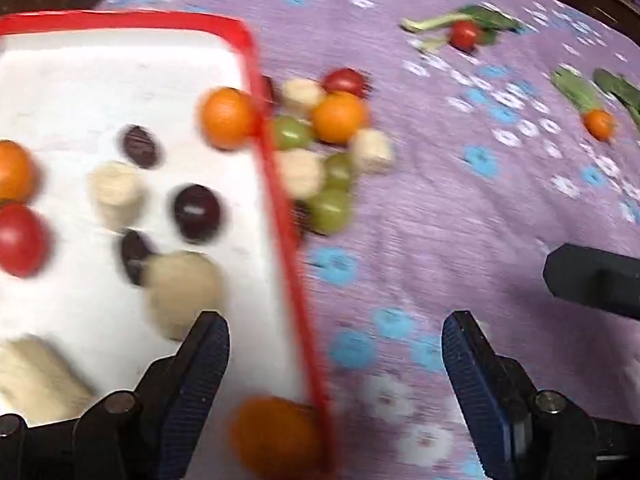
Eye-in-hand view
Should the operator aim the camera further left or right to frame the red-rimmed white tray at (57, 84) in the middle?
1) right 2) left
Answer:
2) left
Is it false or true that the dark fruit at (197, 210) lies on the side of the red tomato at (15, 229) opposite the left?
1) false 2) true
Answer:
2) true
With the least rotation, the arm should get the red-rimmed white tray at (57, 84) off the edge of the image. Should the camera yaw right or left?
1) left 2) right
Answer:
2) right
When the wrist drifts left in the image from above the dark fruit at (197, 210), is it going away from or toward the red tomato at (15, 229)?
1) away from 2) toward
Answer:
2) toward
